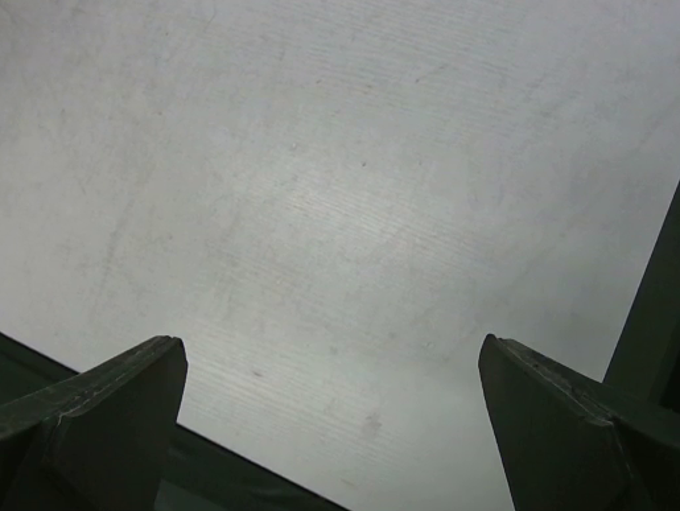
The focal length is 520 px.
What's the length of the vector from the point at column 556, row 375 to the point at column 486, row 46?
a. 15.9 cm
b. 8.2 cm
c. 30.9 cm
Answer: c. 30.9 cm
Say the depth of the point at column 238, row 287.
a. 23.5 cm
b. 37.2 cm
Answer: b. 37.2 cm
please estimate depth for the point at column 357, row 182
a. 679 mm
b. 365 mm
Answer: b. 365 mm
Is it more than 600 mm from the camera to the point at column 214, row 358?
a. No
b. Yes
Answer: a. No
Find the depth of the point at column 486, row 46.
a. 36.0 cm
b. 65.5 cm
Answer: a. 36.0 cm
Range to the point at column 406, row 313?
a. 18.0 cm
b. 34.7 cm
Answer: b. 34.7 cm
